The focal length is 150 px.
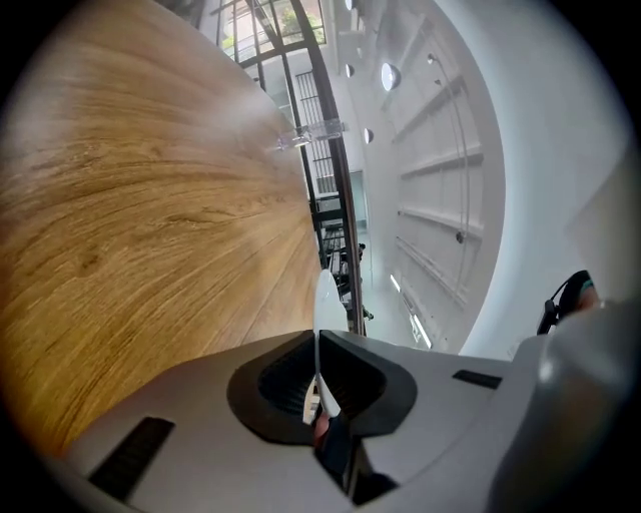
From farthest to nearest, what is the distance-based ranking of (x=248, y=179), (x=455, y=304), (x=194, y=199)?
(x=455, y=304)
(x=248, y=179)
(x=194, y=199)

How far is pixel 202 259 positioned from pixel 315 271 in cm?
60.6

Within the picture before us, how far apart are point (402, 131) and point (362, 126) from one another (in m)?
1.335

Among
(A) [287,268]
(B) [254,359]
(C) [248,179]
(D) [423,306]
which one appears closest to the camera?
(B) [254,359]

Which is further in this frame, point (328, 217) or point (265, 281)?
point (328, 217)

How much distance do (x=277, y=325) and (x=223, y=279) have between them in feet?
0.561

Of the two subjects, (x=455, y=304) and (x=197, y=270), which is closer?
(x=197, y=270)

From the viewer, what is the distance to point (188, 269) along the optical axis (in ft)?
0.432

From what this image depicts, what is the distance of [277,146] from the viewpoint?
1.326 feet

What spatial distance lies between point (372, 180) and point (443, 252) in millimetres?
3128

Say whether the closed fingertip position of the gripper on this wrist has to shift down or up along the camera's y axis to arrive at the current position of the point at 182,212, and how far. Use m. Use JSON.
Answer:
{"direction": "up", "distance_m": 0.100}

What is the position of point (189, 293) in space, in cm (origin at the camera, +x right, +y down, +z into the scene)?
(-13.5, 3.8, 12.9)

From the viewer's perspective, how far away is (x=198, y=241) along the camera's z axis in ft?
0.485

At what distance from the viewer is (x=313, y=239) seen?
31.17 inches

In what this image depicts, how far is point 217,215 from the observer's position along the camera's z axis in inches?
7.06

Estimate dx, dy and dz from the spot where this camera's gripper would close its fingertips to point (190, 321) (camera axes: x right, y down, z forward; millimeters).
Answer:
(-139, 13, 11)

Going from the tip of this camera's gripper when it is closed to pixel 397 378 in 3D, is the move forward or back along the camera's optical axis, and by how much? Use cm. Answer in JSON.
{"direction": "back", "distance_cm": 6.1}

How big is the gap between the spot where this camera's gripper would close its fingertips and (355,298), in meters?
1.006

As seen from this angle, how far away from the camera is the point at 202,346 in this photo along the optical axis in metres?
0.125

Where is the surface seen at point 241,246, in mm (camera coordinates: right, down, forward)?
(-122, -16, 226)

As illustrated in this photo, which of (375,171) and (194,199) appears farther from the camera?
(375,171)

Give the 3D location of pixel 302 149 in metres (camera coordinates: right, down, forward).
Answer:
(-0.089, -0.619, 0.766)

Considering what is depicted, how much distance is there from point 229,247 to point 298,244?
33.0 centimetres

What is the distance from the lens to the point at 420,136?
276.0cm

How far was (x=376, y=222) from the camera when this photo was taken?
16.898 ft

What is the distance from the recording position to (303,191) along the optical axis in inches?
27.14

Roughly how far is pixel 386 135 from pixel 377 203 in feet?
7.367
